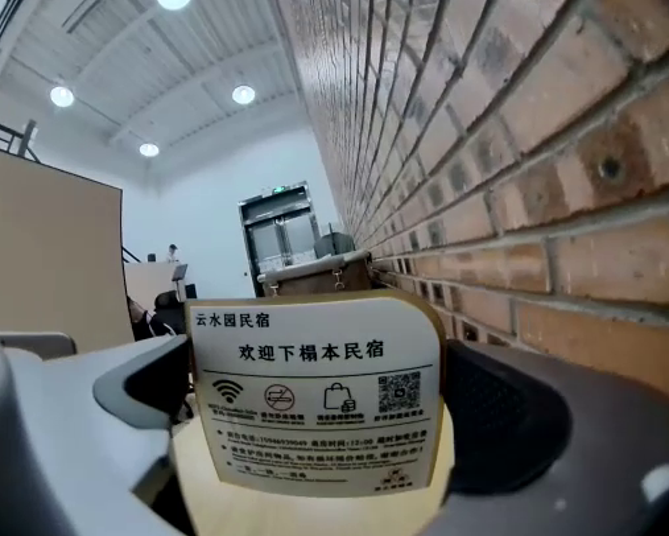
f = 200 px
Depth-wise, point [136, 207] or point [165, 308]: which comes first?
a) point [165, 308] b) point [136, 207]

a)

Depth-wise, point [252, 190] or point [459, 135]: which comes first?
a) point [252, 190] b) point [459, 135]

b)

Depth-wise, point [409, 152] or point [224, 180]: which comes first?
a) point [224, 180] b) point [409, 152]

b)

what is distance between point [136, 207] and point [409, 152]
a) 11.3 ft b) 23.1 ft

b)

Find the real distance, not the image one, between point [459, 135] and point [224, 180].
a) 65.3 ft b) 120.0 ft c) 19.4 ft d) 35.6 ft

c)

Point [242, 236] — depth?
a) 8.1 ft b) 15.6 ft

b)

